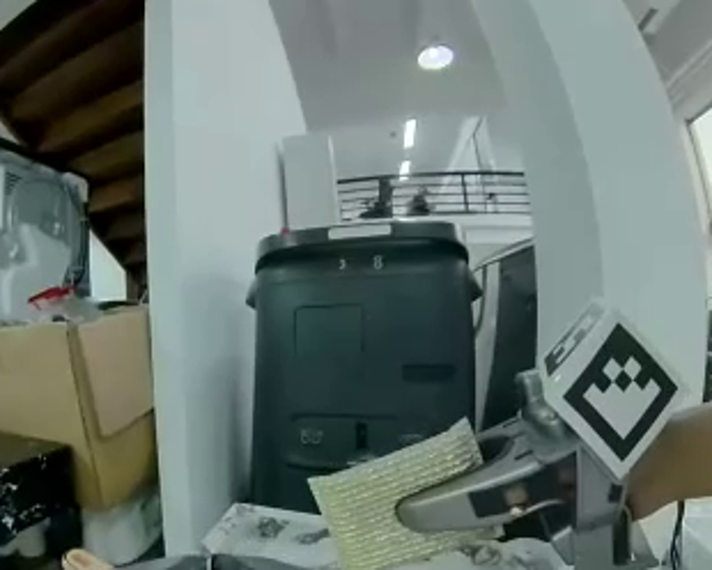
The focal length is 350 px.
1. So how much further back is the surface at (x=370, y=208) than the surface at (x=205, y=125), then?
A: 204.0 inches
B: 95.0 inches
A
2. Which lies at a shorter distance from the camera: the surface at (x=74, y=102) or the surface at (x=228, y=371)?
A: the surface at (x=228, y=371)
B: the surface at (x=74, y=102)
A
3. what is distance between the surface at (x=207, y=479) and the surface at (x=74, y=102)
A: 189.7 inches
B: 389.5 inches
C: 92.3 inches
C
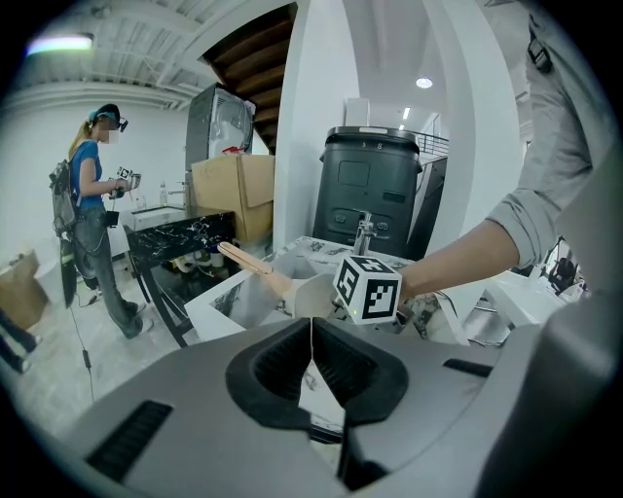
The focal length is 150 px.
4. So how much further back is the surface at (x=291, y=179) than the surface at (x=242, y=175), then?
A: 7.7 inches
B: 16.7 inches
A
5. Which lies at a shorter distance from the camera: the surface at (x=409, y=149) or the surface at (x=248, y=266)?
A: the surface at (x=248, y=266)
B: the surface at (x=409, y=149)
A
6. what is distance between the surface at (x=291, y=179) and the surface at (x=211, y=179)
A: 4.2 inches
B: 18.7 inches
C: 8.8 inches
B
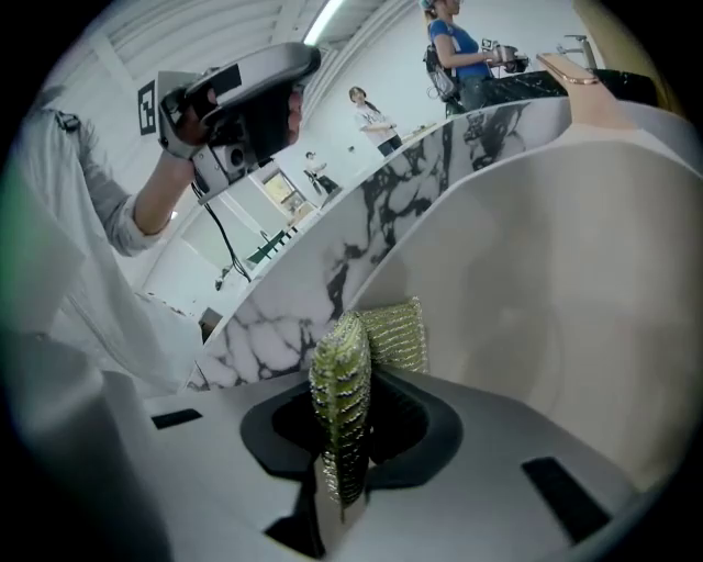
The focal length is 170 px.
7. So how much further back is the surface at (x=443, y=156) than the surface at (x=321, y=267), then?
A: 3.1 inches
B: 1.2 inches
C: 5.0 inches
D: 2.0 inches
B
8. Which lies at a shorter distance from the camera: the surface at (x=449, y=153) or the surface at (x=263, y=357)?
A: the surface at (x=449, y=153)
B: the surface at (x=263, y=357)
B
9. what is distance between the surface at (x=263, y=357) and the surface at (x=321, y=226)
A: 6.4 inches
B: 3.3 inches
B
